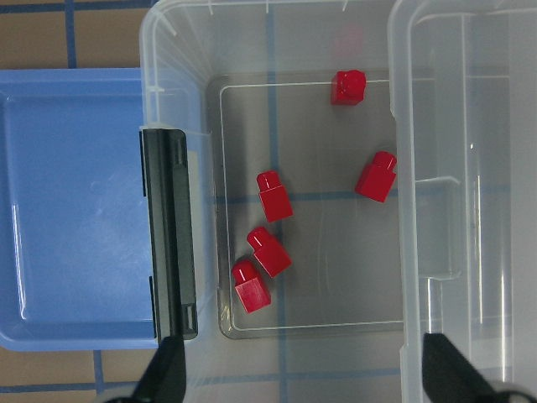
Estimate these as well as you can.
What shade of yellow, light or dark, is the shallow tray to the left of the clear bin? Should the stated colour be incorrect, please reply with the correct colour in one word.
Blue
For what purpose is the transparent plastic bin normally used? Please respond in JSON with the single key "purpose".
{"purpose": "storing and organising items"}
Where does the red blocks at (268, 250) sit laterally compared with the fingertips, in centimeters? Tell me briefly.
That's 1.7 cm left.
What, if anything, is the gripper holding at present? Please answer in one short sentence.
The gripper is not holding anything.
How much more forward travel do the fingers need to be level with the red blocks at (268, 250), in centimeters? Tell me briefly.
I'd say 29.5 cm.
